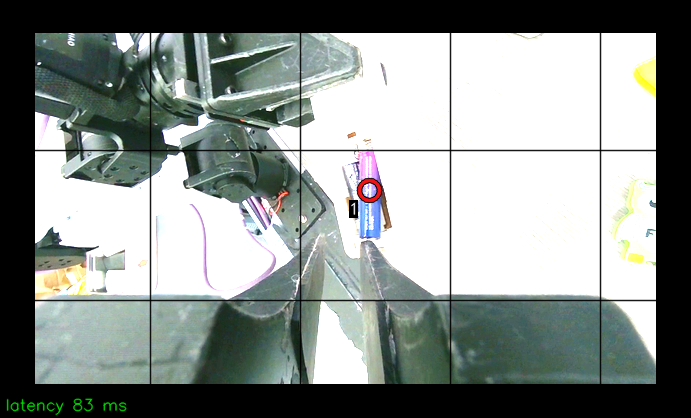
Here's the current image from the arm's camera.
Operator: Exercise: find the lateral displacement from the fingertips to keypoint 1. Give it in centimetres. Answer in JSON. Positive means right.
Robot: {"right_cm": 1.3}
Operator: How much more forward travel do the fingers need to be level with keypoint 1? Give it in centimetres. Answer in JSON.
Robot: {"estimate_cm": 2.0}
